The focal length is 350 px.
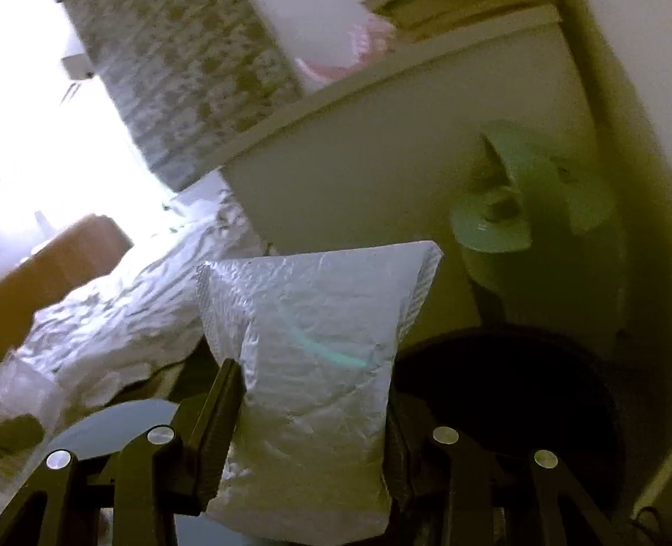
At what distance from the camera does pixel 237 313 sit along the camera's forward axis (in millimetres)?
104

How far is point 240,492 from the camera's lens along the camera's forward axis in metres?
0.088

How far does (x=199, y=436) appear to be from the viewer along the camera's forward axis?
72 millimetres

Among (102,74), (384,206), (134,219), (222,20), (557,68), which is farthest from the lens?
(134,219)

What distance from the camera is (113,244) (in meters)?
2.446

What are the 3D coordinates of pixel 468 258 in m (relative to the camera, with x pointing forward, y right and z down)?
(0.311, 0.123, -0.014)

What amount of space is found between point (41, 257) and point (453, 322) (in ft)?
8.859

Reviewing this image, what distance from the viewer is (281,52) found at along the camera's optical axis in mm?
1451

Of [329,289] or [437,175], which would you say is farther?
[437,175]

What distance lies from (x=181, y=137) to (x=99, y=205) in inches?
48.10

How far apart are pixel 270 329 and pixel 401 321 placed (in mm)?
37

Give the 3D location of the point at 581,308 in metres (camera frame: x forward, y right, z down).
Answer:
(0.251, 0.216, 0.028)

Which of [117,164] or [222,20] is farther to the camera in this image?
[117,164]

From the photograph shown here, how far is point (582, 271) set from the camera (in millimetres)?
232

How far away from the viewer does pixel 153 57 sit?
1.597 m

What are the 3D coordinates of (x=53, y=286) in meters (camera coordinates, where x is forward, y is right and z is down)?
(1.939, -2.025, 0.078)

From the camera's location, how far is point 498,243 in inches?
10.55

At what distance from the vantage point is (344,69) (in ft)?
2.188

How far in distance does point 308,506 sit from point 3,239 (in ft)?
9.589

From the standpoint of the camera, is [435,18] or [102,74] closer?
[435,18]

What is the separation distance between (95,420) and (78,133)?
2719mm

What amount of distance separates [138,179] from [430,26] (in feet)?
7.893

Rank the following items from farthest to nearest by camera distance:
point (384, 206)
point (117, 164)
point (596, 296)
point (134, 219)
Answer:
1. point (134, 219)
2. point (117, 164)
3. point (384, 206)
4. point (596, 296)
